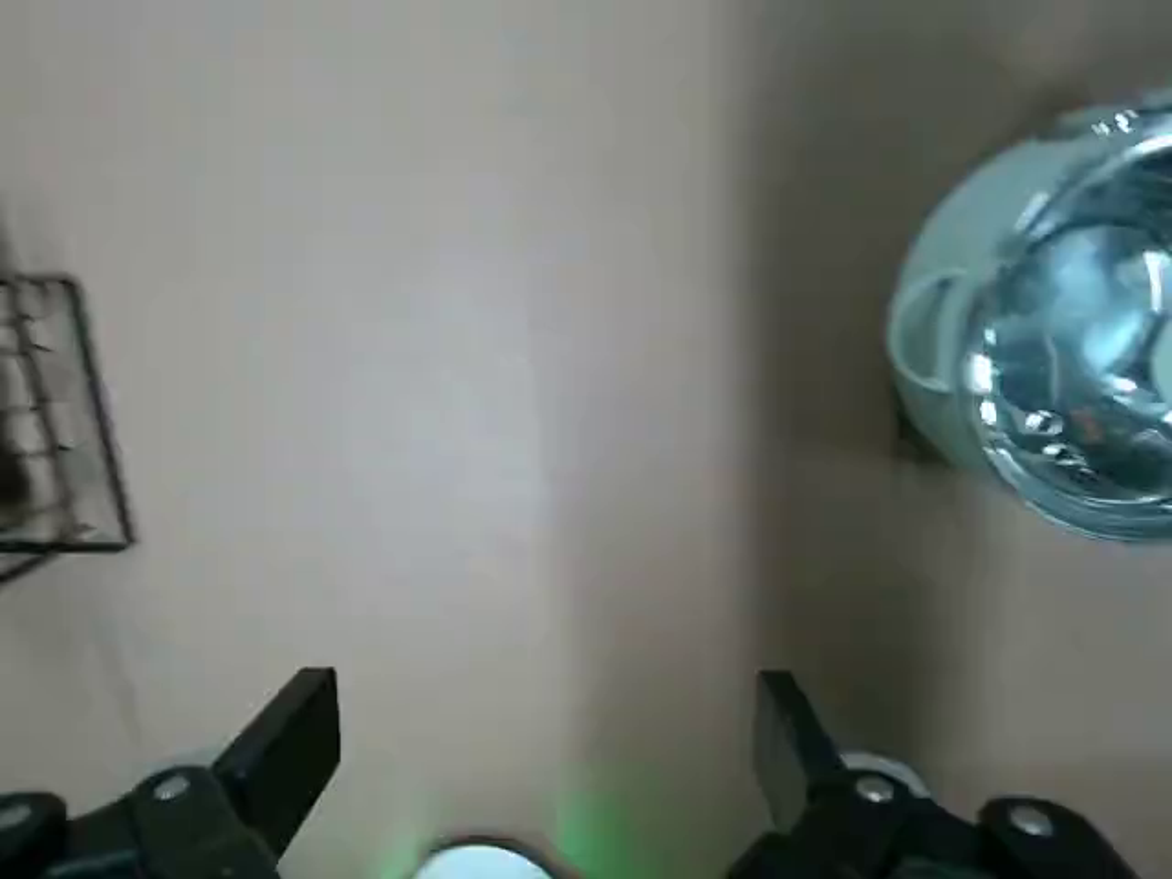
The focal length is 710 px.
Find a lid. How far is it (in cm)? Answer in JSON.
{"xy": [1068, 337], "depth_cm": 48.4}
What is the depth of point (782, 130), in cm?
49.1
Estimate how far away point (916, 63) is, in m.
0.475
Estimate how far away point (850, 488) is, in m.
0.555
